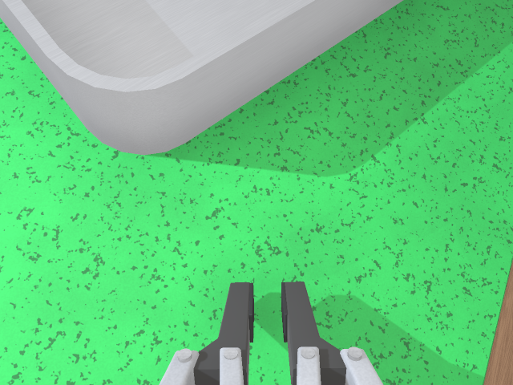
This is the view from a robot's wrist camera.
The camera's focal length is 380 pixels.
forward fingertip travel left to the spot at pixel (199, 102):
3.2 cm.
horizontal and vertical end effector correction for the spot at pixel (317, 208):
2.6 cm right and 2.4 cm up.
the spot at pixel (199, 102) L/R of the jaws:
Left.
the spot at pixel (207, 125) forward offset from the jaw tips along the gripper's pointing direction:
5.6 cm.
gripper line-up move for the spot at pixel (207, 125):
3.1 cm left and 6.3 cm up.
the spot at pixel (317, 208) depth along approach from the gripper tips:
4.0 cm.
